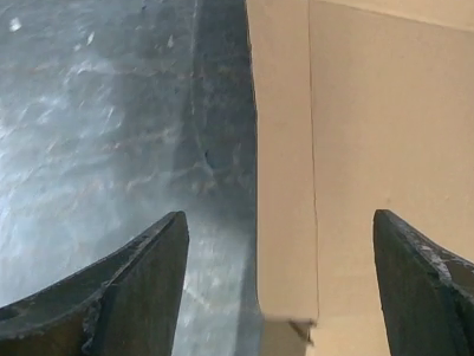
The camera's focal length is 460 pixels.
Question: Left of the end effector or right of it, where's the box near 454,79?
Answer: right

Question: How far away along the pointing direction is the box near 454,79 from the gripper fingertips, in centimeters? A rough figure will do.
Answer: 15

